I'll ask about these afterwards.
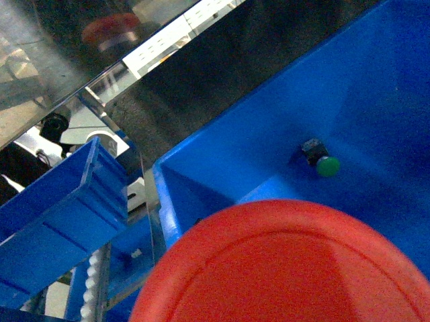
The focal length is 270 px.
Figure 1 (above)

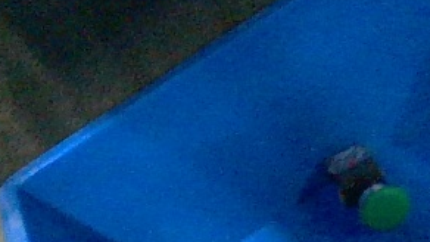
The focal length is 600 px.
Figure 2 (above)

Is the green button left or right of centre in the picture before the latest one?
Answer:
right
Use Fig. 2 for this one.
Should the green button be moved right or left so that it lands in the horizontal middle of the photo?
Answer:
left
